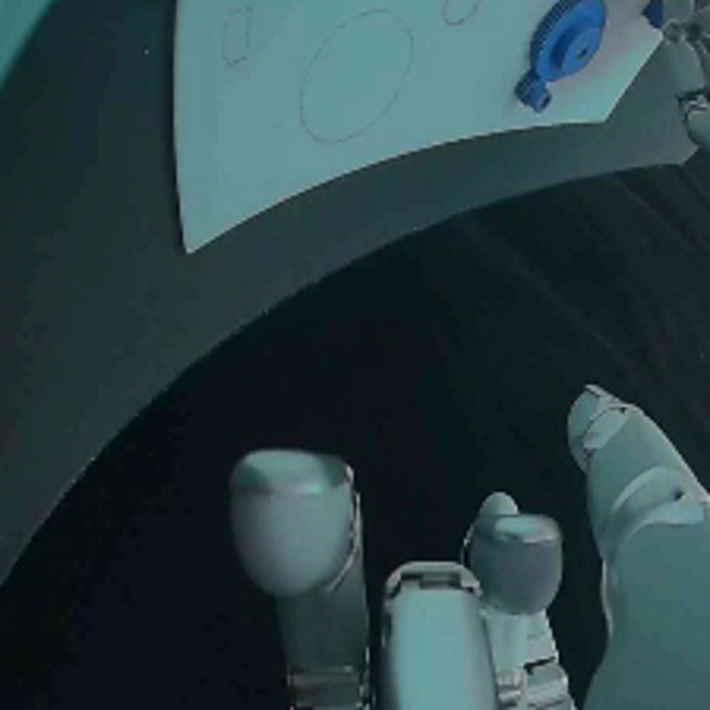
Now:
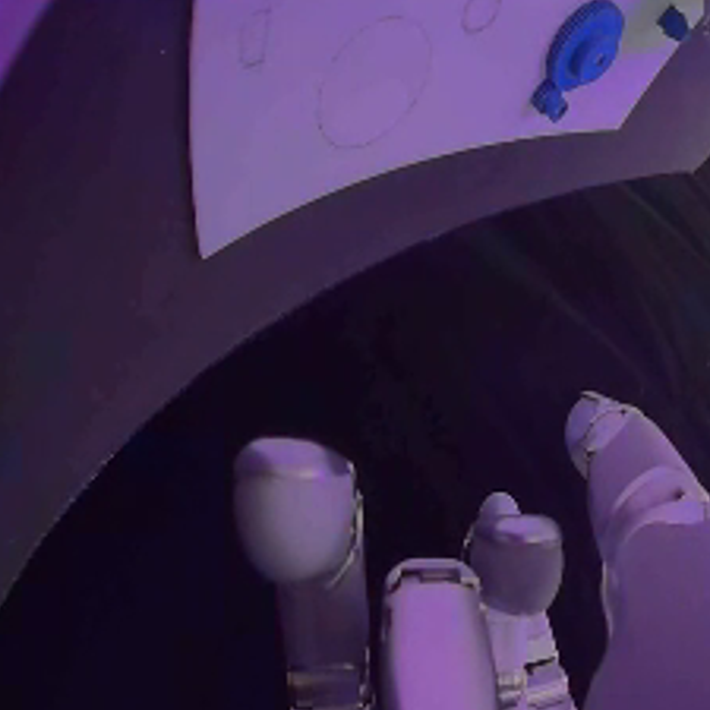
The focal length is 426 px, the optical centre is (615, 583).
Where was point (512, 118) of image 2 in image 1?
[497, 109]
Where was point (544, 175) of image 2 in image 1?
[531, 167]
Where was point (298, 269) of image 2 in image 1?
[284, 263]
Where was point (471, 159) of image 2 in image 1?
[457, 151]
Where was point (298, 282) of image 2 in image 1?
[284, 276]
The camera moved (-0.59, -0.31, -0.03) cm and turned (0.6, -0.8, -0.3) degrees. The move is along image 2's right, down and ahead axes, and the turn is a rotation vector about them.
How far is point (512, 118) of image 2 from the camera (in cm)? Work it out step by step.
Match in image 1: (497, 109)
Lens distortion: too large to triangulate
Depth ~ 22.8 cm
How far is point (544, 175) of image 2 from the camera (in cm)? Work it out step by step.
Match in image 1: (531, 167)
Lens distortion: too large to triangulate
Depth ~ 34.3 cm
